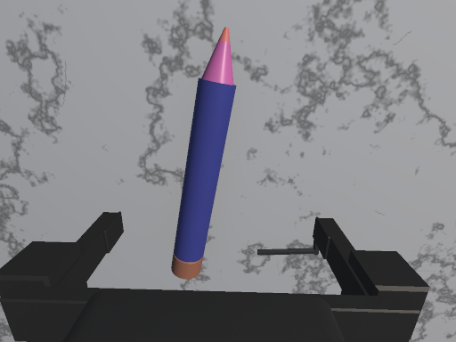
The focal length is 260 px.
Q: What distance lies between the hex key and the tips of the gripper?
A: About 0.050 metres
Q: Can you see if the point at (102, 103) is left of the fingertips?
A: Yep
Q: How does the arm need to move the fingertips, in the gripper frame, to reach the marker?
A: Left: 0.006 metres; up: 0.034 metres; back: 0.000 metres
